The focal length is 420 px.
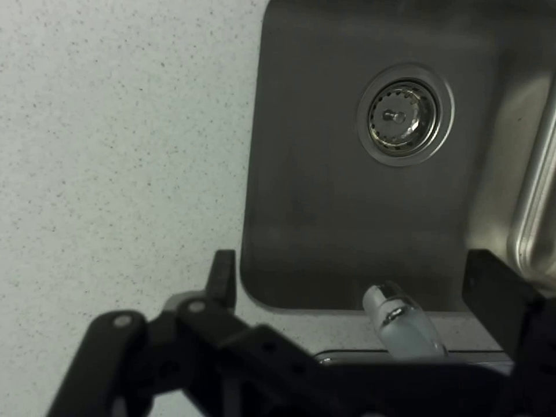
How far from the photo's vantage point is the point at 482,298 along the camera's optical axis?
0.148 meters

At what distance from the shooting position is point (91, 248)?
311 millimetres

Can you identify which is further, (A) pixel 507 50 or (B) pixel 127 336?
(A) pixel 507 50

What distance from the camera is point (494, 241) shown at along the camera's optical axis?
0.540 m

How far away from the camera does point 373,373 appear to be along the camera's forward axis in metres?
0.094

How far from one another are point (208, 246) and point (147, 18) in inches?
6.46

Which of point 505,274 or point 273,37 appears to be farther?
point 273,37

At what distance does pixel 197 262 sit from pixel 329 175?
8.45 inches

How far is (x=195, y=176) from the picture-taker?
1.007ft

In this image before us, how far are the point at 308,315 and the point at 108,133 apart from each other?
21.8cm

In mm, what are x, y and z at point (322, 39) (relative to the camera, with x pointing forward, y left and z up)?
(433, -45, 171)

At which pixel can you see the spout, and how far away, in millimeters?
(408, 332), 207 millimeters

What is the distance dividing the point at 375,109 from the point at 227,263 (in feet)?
1.254

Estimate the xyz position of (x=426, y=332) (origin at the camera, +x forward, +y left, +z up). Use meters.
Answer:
(0.210, -0.073, -0.061)

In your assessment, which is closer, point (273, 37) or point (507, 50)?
point (273, 37)

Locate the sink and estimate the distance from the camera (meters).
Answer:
(315, 196), 0.492 meters

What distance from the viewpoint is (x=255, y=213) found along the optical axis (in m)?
0.480

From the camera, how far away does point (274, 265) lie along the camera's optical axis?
0.493 metres

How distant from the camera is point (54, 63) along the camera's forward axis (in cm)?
26.7
